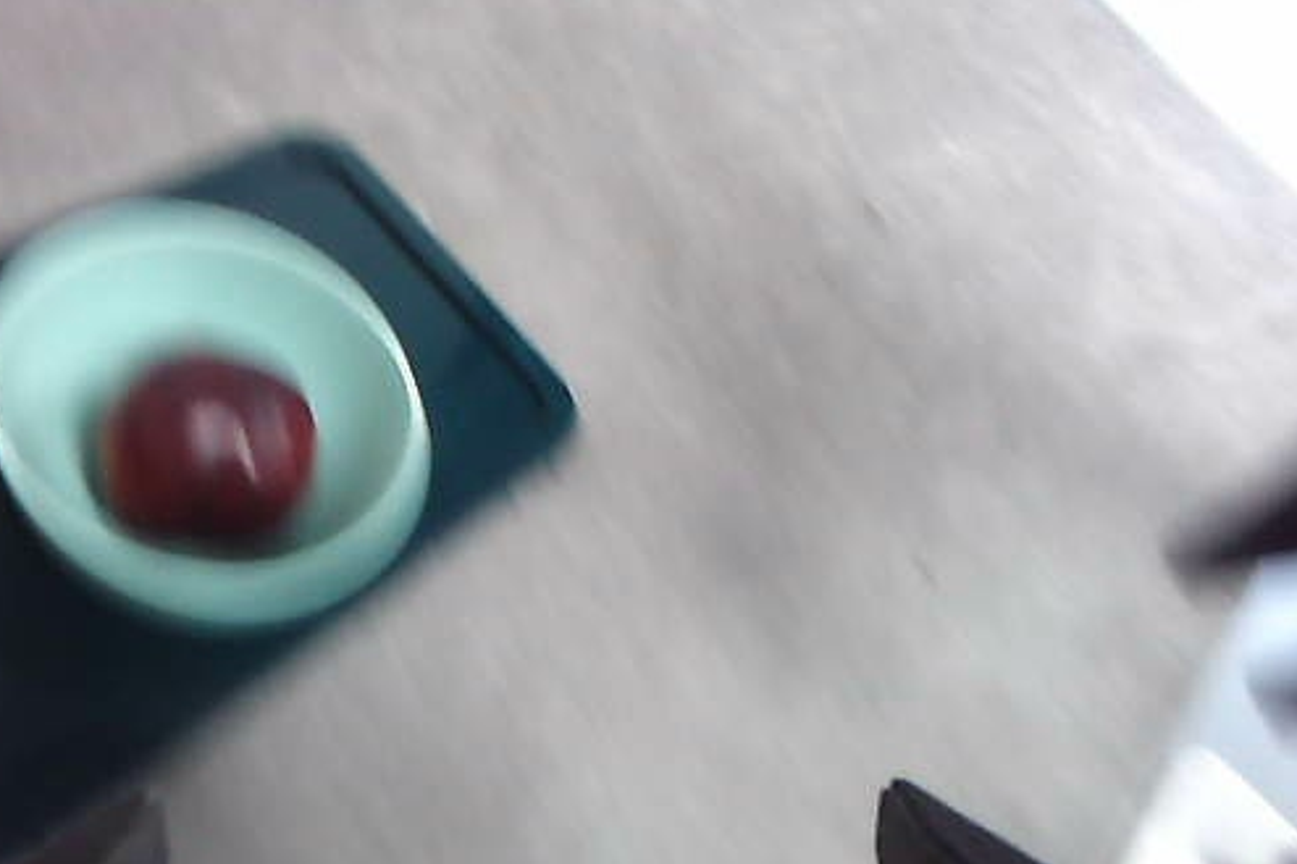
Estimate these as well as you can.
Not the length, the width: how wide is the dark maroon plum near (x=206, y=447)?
6.1cm.

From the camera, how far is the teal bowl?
36.8cm.

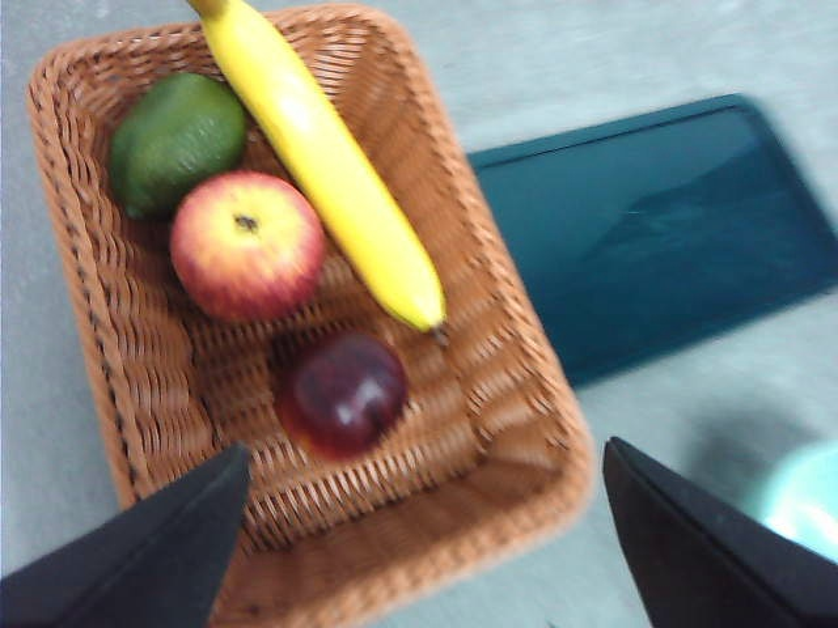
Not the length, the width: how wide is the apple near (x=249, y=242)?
6.8cm.

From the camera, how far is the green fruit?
28.4cm.

